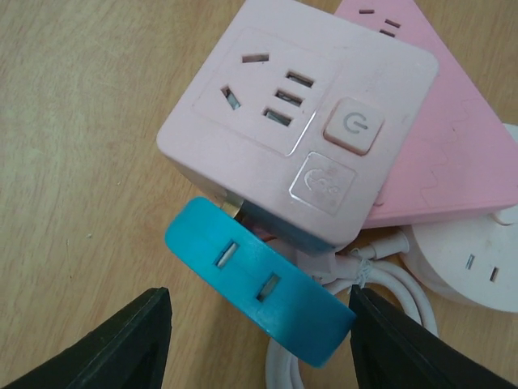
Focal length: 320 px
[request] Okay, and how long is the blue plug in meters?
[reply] Roughly 0.053m.
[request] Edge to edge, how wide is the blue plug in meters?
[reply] Roughly 0.017m.
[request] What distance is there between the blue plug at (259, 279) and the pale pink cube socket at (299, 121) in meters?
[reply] Roughly 0.041m.
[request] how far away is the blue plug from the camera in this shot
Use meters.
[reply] Roughly 0.080m.
